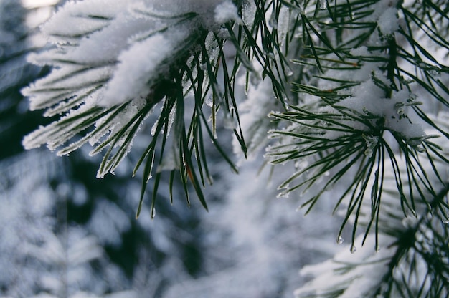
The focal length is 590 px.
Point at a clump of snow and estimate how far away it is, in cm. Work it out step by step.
Location: (384, 107)
Endpoints: (352, 89), (424, 134)
Size in pixels = √((424 - 352)² + (134 - 89)²) = 85 px
Physical size ≈ 4.0 cm
Distance from the camera = focal length · physical size / size in pixels = 590 · 4.0 / 85 = 27.8 cm
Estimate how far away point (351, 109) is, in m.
0.271
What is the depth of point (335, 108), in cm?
27.4
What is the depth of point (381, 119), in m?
0.274
